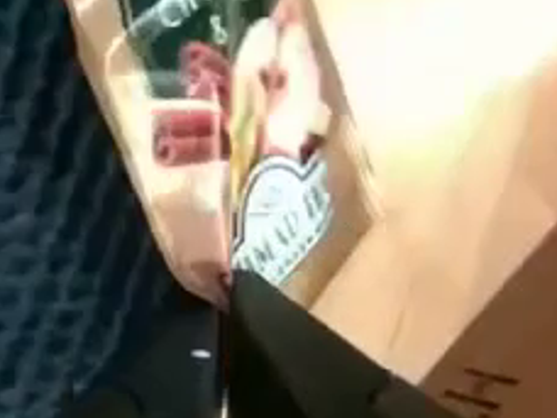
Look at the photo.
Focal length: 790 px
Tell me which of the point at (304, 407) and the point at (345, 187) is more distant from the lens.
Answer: point at (345, 187)
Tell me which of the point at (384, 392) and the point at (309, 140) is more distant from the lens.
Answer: point at (309, 140)
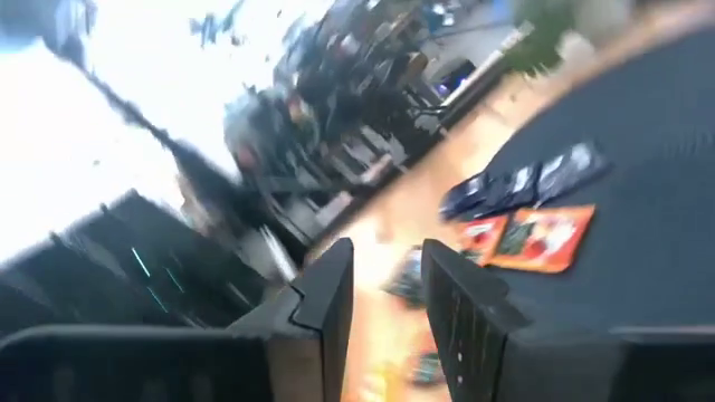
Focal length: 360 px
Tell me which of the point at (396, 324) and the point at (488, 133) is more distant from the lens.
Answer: point at (488, 133)
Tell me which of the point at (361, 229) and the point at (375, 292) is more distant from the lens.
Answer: point at (361, 229)
